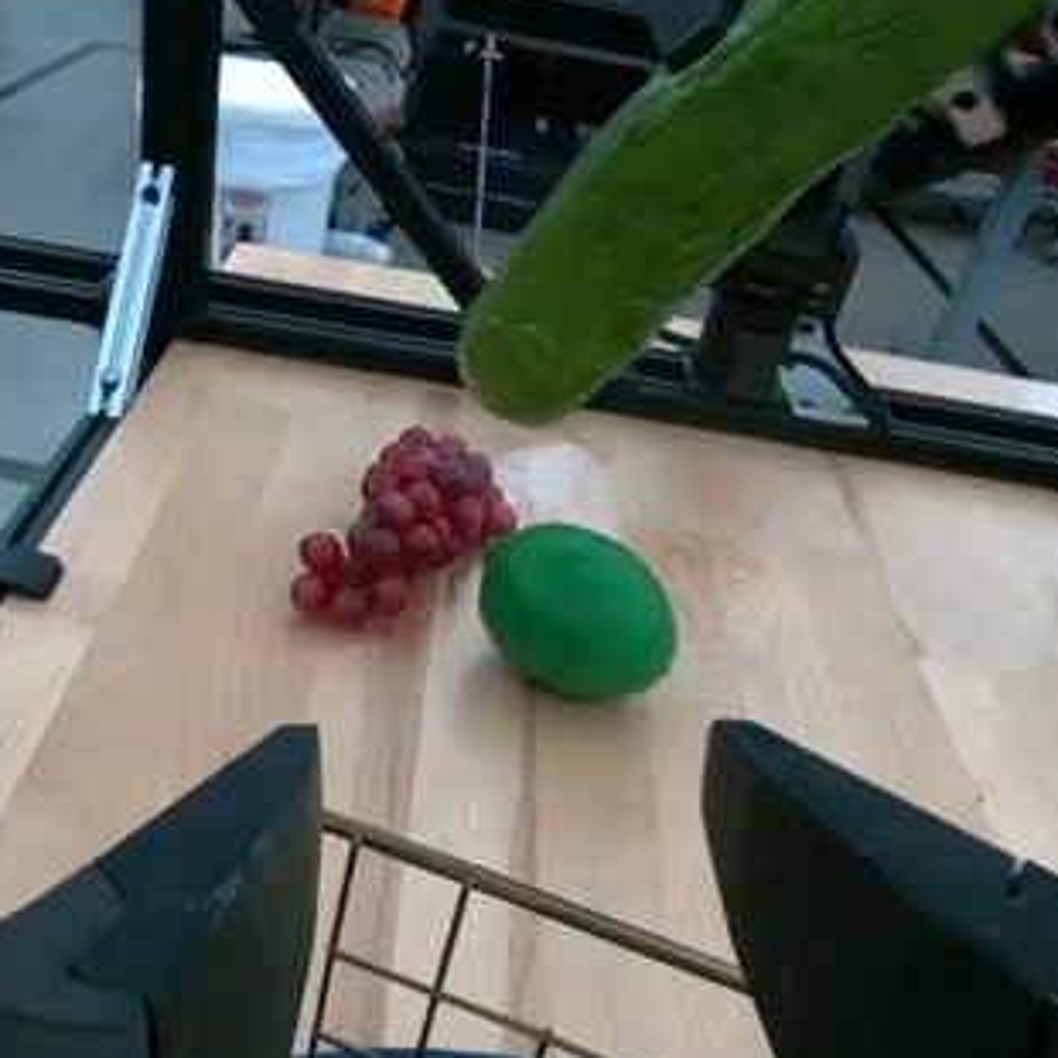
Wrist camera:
Is the cucumber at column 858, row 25 lost if only the right half of the frame is kept?
no
Which way, right or left, should the cucumber be pushed, as seen from the camera, to bring it to the middle of the picture?
left
